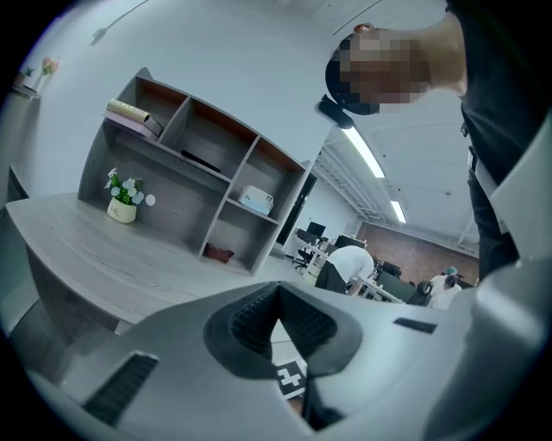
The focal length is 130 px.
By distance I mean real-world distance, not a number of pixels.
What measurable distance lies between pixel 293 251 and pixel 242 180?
11.366ft

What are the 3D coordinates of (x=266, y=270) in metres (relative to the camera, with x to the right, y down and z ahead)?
(-0.200, 0.921, 2.334)

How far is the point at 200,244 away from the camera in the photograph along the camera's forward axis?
0.55 metres

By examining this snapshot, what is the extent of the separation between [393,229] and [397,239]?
13.76 inches

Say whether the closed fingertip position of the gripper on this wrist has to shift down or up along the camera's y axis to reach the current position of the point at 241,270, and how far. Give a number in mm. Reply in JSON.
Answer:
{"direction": "down", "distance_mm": 170}

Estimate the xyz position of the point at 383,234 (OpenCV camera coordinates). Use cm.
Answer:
(379.6, 49.6, 387.3)

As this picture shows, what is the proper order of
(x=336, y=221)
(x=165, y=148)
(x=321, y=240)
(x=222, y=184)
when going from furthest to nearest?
1. (x=336, y=221)
2. (x=321, y=240)
3. (x=222, y=184)
4. (x=165, y=148)

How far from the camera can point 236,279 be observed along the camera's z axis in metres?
0.47

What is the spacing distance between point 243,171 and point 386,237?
5174mm

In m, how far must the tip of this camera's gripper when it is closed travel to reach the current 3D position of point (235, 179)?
0.42

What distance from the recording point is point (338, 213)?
4.16 metres

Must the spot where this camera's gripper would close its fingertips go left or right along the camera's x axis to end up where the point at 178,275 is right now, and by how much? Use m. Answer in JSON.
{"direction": "left", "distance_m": 0.304}

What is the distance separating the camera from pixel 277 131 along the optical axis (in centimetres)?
56.6

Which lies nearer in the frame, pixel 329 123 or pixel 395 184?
pixel 329 123

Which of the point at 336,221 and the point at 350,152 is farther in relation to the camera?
the point at 336,221

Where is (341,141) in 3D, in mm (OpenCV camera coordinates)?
(1215, -1482, 2061)

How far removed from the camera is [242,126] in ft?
1.37

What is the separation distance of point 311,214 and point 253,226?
337.4 cm

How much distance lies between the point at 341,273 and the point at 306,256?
7.657 feet

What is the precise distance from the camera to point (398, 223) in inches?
137.60

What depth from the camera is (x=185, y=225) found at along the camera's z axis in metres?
0.51

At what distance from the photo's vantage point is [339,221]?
424.8 cm

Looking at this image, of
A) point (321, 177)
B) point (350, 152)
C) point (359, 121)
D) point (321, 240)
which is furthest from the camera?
point (321, 177)

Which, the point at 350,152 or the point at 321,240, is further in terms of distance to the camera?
the point at 321,240

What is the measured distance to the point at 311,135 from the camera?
0.65 metres

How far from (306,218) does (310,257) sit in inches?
44.13

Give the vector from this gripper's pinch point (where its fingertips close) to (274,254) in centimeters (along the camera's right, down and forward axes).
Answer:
(-6.4, 84.1, 326.4)
